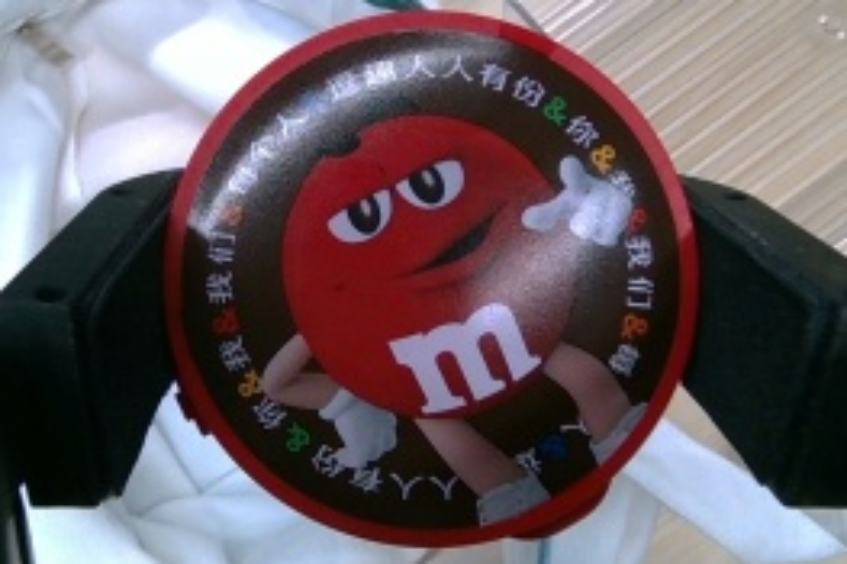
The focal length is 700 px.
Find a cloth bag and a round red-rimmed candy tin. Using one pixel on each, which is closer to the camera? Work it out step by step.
Cloth bag: at (123, 33), depth: about 29.8 cm
Round red-rimmed candy tin: at (433, 243), depth: about 7.7 cm
Comparison: 7.7 < 29.8
Answer: round red-rimmed candy tin
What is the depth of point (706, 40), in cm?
30.7
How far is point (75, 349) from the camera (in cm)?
6.6
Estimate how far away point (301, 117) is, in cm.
7.8
